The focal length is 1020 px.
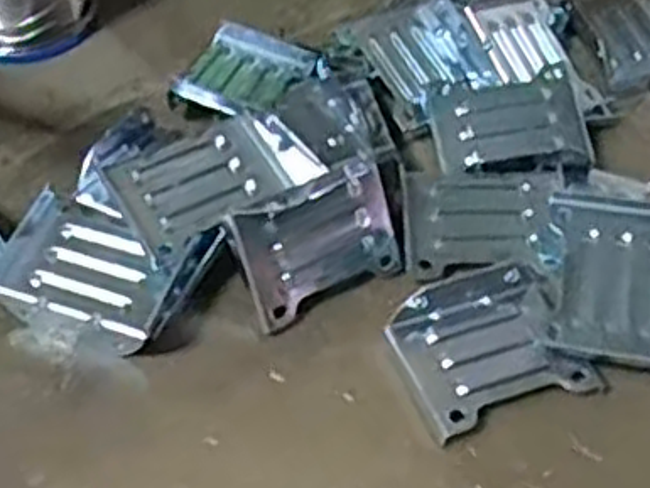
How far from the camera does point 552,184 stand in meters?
0.386

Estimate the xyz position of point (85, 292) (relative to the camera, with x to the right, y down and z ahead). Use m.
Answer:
(-0.081, 0.017, 0.341)

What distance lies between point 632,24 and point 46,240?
0.275 m

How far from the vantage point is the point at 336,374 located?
34.6 centimetres

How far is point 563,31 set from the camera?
45.3cm

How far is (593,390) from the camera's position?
34.3 centimetres

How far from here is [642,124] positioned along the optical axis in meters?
0.435

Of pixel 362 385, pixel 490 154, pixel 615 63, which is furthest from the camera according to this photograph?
pixel 615 63

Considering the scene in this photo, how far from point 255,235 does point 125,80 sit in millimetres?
132

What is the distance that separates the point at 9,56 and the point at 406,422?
0.245m

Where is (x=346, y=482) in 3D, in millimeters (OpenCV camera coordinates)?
(7, 74, 318)

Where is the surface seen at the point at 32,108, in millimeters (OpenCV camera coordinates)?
(-123, -57, 421)

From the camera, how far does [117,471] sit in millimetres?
314

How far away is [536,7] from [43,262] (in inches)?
9.36

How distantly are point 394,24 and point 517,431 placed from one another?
192mm

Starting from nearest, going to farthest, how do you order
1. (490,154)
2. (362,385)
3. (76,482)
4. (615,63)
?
(76,482), (362,385), (490,154), (615,63)

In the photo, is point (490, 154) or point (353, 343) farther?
point (490, 154)

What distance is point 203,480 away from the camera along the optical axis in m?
0.315

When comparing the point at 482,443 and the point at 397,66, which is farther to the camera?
the point at 397,66

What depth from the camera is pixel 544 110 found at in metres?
0.408

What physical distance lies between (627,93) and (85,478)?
0.905ft

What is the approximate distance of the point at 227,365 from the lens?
0.345 metres

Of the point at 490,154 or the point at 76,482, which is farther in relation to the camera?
the point at 490,154
